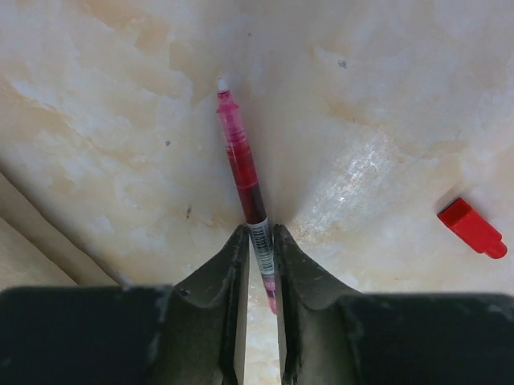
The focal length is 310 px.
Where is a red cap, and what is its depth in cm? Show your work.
Pixel: (459, 216)
Opposite edges: (464, 241), (484, 220)
Apparent span = √((484 - 464)² + (241 - 220)²) = 29 px
Real span ≈ 1.2 cm
Depth = focal length × real span / apparent span = 310 × 1.2 / 29 = 12.8 cm
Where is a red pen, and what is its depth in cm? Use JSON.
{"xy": [236, 143], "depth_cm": 12.5}
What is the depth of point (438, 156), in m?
0.133
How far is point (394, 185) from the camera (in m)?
0.139
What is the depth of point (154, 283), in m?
0.167
